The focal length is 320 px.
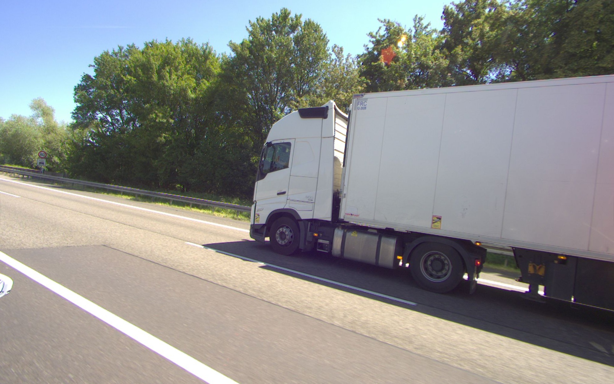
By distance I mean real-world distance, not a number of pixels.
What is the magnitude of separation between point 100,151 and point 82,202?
74.6ft

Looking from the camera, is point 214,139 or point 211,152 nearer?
point 211,152

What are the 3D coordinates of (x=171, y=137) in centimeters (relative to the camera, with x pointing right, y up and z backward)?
(-1145, 507, -2646)

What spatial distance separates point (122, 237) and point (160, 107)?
26.9m

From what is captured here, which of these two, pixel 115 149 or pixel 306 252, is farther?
pixel 115 149

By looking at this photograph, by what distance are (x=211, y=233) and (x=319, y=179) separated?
4.96 metres

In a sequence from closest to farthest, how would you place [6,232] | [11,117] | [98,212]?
1. [6,232]
2. [98,212]
3. [11,117]

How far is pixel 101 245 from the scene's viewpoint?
6.80 meters

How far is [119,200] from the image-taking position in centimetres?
2048

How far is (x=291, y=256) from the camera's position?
830 centimetres

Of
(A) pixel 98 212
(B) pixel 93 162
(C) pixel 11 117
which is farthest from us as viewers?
(C) pixel 11 117

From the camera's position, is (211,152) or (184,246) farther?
(211,152)

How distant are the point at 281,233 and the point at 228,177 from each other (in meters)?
17.1

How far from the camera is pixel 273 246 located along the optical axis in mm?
9678

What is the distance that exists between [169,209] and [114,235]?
10458 mm

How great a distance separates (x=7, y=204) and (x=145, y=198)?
1307 cm

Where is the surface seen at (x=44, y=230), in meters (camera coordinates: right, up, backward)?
(-6.46, -0.70, -7.72)

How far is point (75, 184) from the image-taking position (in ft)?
101

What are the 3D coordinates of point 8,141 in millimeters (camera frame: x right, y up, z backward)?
(-45208, 8577, -47604)

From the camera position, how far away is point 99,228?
9.00 meters

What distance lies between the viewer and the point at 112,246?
274 inches

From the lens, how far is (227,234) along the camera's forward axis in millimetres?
10798

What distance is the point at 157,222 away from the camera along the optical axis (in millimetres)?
11844
